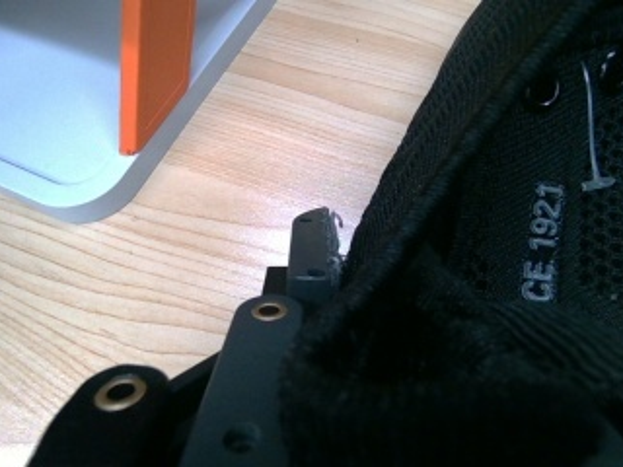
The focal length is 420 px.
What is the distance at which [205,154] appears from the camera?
17.3 centimetres

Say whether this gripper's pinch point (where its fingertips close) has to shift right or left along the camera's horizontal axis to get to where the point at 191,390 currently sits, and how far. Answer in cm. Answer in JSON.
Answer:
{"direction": "left", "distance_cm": 2.9}

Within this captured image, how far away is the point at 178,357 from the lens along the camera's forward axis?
0.454 feet

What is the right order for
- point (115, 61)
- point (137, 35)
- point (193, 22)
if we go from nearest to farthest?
point (137, 35), point (193, 22), point (115, 61)

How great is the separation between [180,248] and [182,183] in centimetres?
2.8

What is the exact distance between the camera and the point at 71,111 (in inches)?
6.69

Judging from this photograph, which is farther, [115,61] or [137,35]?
[115,61]

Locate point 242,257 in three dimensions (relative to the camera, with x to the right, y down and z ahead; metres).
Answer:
(-0.025, 0.009, 0.153)

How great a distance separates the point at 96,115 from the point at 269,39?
0.282 feet

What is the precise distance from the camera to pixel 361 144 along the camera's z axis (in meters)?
0.173

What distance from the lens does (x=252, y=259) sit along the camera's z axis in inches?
6.00

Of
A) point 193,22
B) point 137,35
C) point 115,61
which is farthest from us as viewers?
point 115,61

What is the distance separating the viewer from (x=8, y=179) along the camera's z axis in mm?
156

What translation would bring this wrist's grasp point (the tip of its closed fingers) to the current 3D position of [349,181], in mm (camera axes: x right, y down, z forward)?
(5, -27, 54)

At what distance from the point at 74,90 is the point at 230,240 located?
94 millimetres

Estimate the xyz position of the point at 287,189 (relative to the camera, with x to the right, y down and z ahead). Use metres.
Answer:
(-0.009, -0.017, 0.165)

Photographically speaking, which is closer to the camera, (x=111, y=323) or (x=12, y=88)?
(x=111, y=323)

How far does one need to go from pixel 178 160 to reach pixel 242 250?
49 mm

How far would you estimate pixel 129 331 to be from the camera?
142 mm

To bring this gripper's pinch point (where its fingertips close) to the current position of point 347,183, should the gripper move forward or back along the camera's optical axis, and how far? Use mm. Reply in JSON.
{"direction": "forward", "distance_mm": 53}

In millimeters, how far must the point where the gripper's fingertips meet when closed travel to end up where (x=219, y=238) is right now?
63

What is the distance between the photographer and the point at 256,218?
15.9 centimetres

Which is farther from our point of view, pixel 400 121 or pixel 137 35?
pixel 400 121

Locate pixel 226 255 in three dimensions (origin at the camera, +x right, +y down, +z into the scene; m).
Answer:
(-0.030, 0.008, 0.153)

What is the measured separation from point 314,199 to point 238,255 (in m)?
0.036

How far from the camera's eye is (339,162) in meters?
0.170
